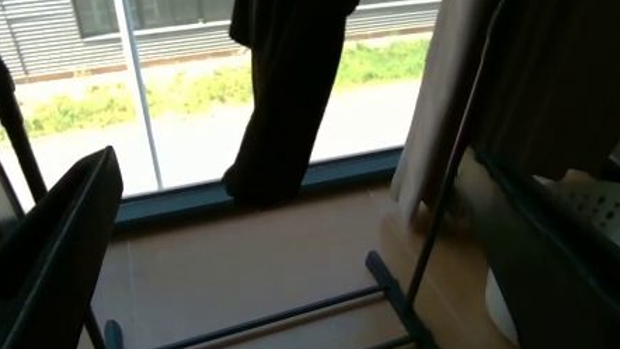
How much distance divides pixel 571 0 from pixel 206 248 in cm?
117.5

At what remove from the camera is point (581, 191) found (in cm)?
127.3

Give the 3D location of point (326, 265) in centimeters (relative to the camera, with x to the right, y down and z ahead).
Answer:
(4.4, 27.3, 139.0)

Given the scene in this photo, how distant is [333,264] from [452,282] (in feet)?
1.140

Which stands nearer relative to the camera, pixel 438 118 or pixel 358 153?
pixel 438 118

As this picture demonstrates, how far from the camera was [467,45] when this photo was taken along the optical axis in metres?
1.159

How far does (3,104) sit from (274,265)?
0.957m

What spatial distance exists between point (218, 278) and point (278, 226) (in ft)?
0.907

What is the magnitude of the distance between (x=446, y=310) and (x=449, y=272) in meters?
0.140

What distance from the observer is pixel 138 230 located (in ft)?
4.669

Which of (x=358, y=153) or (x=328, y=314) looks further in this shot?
(x=358, y=153)

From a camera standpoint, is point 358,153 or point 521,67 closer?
point 521,67

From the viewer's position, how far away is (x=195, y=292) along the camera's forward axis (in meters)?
1.278

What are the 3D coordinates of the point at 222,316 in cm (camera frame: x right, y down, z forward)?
(-24.1, 38.6, 122.8)

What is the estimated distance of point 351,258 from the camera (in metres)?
1.423

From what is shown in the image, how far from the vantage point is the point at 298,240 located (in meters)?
1.459

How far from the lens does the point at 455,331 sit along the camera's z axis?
4.139ft

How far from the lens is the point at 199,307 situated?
48.98 inches

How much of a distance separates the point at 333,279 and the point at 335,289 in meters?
0.034

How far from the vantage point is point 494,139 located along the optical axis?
4.485ft

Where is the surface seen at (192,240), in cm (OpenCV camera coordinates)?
(-37.3, 20.8, 142.2)
